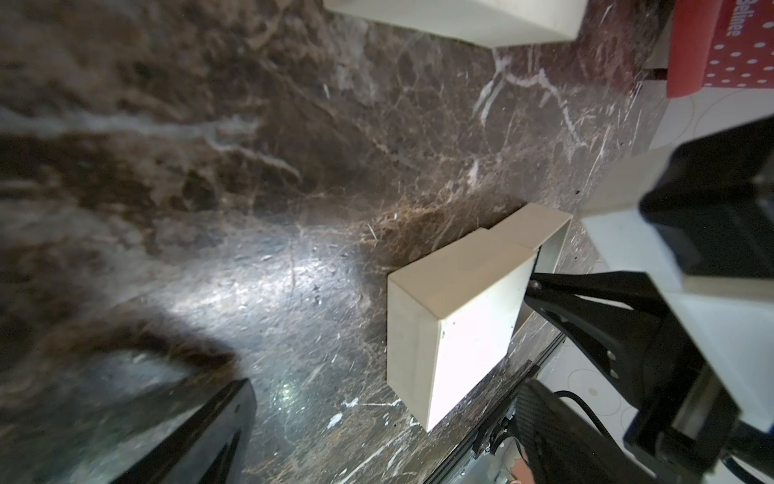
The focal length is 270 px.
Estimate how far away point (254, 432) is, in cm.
11.5
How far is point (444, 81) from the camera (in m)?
0.112
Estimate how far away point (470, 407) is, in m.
0.328
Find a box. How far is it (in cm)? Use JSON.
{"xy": [452, 327], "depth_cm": 11.7}
